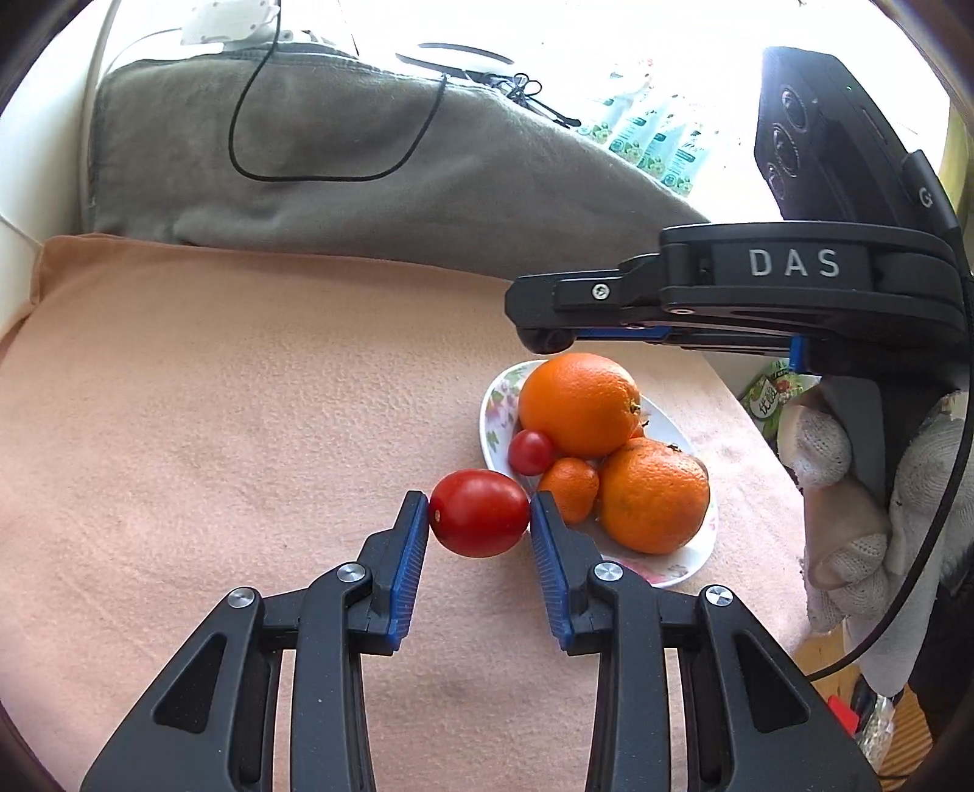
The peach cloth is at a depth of 7 inches.
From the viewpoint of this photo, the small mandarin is 7 inches away.
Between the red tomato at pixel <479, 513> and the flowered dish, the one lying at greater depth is the flowered dish.
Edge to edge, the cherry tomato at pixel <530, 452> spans 1 inch.
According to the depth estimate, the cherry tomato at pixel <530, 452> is 8 inches from the camera.
